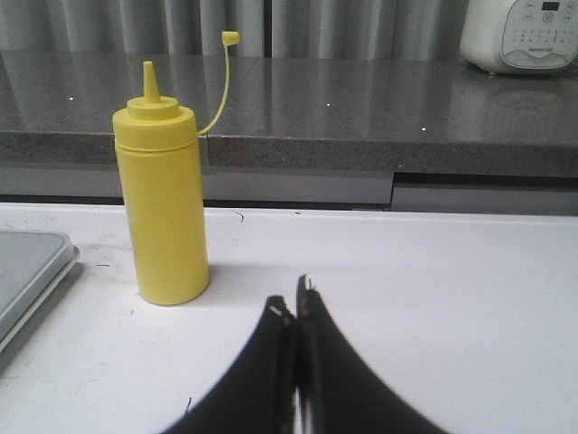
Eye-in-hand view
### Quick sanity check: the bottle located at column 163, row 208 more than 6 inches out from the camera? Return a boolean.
true

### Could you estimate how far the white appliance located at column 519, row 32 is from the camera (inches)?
approx. 32.2 inches

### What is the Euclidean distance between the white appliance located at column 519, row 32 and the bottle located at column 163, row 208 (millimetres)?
approx. 773 millimetres

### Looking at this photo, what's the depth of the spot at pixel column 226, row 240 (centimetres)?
approx. 49.2 centimetres

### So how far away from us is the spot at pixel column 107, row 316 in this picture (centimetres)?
approx. 37.6 centimetres

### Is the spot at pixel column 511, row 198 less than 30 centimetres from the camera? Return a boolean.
false

